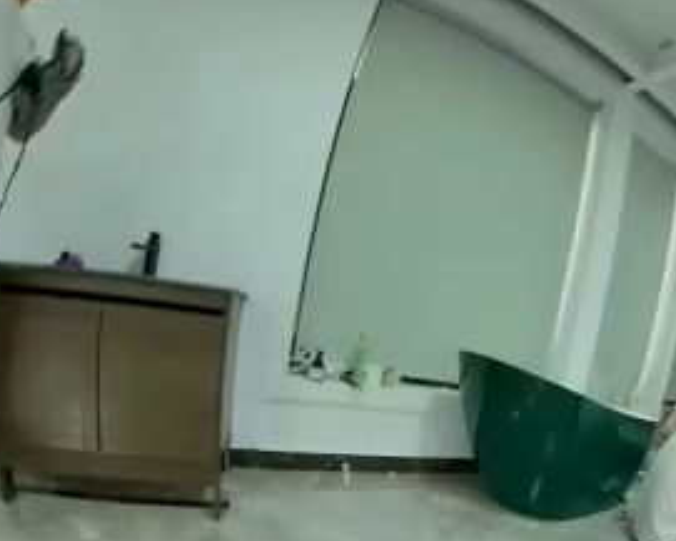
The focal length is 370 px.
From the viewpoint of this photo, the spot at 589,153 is 2.32 metres away.
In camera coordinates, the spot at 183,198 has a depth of 1.71 metres.
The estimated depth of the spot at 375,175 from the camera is 2.05 metres.
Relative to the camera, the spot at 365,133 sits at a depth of 2.06 metres.
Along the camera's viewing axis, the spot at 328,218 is 1.99 metres out.
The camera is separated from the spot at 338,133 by 2.03 metres.
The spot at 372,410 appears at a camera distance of 1.75 metres.
